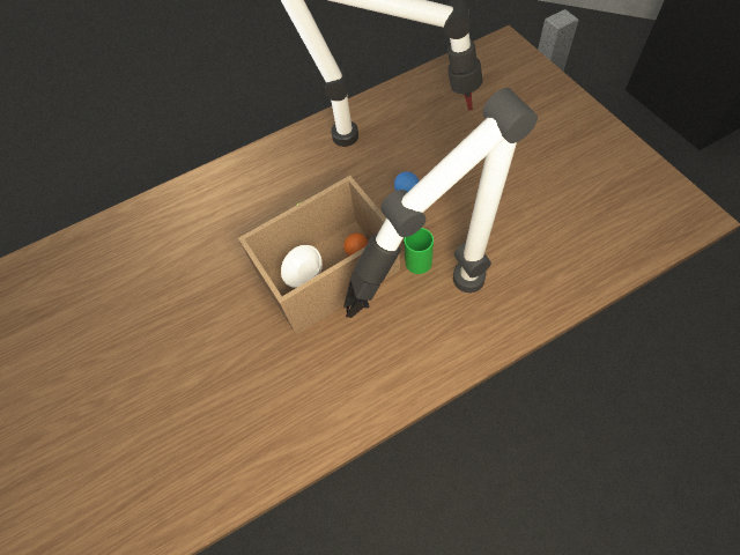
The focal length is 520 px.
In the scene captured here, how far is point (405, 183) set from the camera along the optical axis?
1.35 meters

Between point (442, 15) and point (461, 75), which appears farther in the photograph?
point (461, 75)

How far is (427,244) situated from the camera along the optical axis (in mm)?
1277

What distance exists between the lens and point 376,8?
115.8cm

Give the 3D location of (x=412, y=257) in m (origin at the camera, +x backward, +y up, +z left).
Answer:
(-1.229, 0.047, -0.099)

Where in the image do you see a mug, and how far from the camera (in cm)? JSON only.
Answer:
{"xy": [419, 259], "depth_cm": 123.0}

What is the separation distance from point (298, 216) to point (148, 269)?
1.461 feet

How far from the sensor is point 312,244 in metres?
1.34

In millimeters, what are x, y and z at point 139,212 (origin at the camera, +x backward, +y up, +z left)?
(-1454, 181, 640)

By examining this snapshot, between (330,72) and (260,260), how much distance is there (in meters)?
0.50

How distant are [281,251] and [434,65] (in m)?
0.82

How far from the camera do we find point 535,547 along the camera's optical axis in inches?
71.18

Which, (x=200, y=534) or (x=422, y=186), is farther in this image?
(x=200, y=534)

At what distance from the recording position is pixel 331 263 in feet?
4.34

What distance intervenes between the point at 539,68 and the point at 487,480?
1.42 m

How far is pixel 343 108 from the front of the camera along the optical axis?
1.41 m

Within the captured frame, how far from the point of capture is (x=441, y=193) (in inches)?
35.19

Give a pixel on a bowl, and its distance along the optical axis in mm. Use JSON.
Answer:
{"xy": [301, 265], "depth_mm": 1277}
